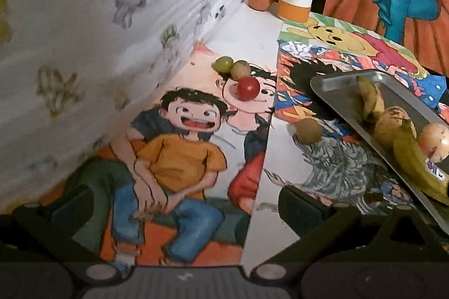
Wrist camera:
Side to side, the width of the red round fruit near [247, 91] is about 1.2 inches.
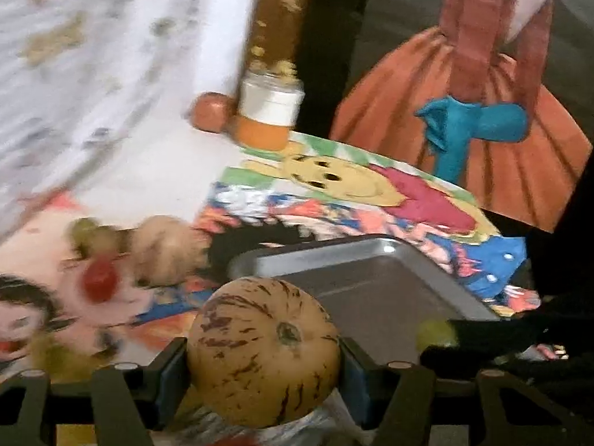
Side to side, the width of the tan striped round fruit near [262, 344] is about 1.9 inches.
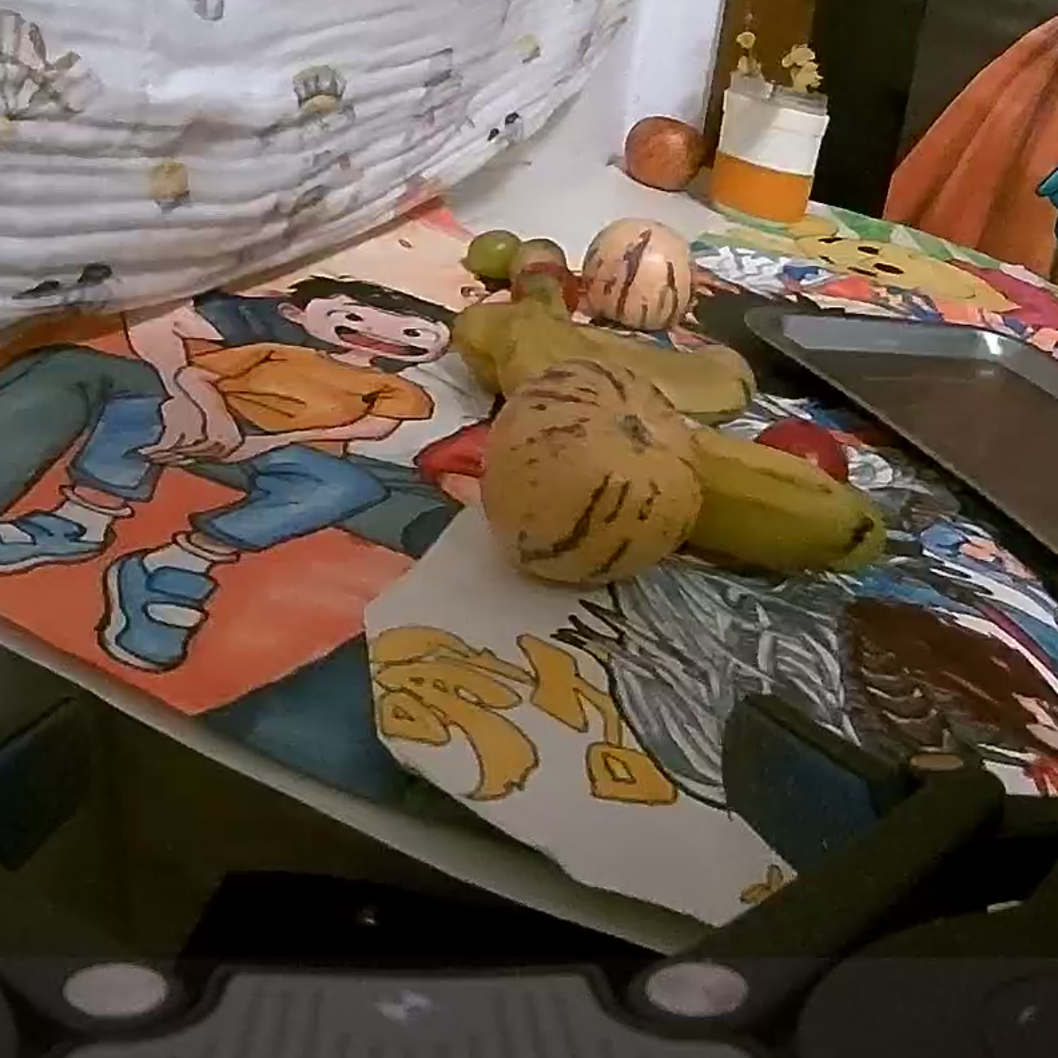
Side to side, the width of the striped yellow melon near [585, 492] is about 2.0 inches.
